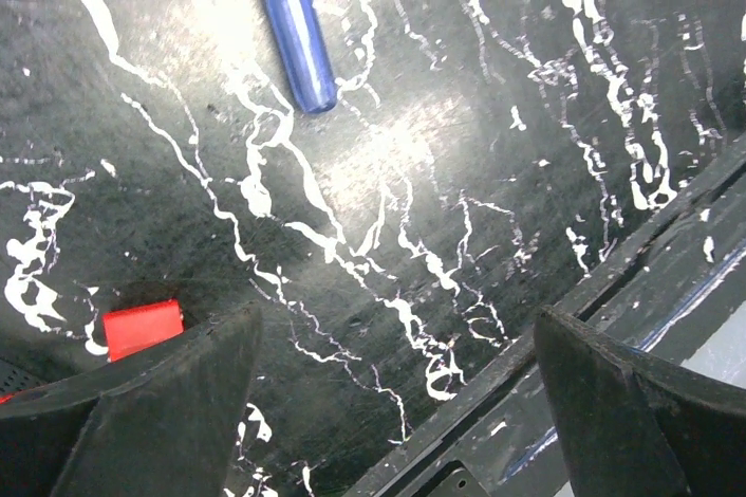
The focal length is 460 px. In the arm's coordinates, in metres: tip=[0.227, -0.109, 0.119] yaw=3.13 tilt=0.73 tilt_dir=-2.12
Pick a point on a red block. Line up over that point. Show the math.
Red block: pixel (140, 327)
Spot straight below the gripper: (313, 242)
Error right in the picture: about -0.084 m
Error up in the picture: about -0.025 m
Picture right, in the arm's axes = (cos(yaw), sin(yaw)) = (cos(3.13), sin(3.13)) = (-1.000, 0.012)
Picture up, in the arm's axes = (-sin(yaw), cos(yaw)) = (-0.012, -1.000)
Move = error right * picture right + error up * picture up = -0.084 * (-1.000, 0.012) + (-0.025) * (-0.012, -1.000) = (0.084, 0.024) m
New position = tip + move = (0.227, -0.109) + (0.084, 0.024) = (0.311, -0.085) m
Length of the move = sqrt(0.084^2 + 0.024^2) = 0.087 m
Lined up before the move (within 0.02 m)? 0.087 >= 0.02, so no
